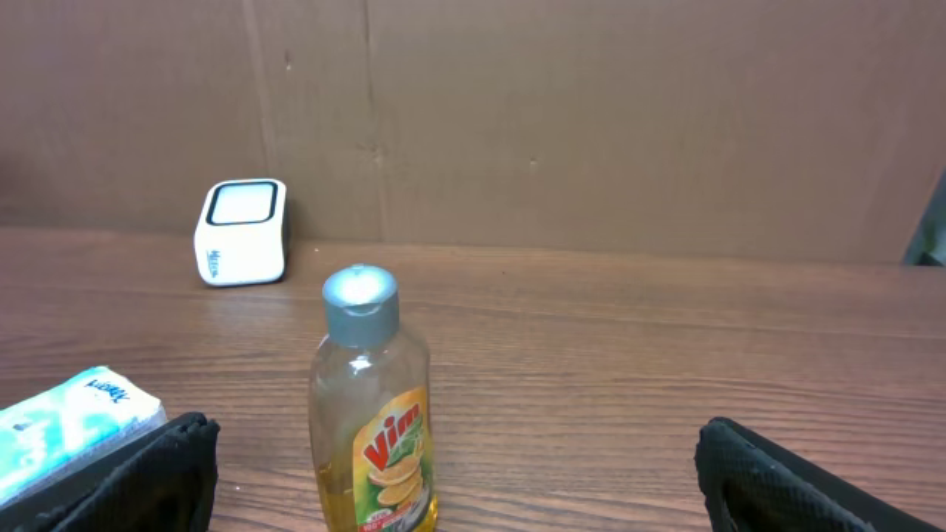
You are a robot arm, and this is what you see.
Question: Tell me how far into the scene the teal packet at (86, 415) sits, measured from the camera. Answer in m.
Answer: 0.199 meters

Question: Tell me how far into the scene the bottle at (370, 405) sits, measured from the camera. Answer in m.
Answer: 0.206 meters

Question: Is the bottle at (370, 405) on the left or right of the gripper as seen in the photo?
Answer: left

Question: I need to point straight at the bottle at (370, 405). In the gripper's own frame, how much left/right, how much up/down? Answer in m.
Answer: left by 0.043 meters and down by 0.070 meters

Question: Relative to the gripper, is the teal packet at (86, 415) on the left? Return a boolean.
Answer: true

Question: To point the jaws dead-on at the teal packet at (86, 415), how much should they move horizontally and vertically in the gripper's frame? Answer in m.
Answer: left by 0.161 meters and down by 0.070 meters

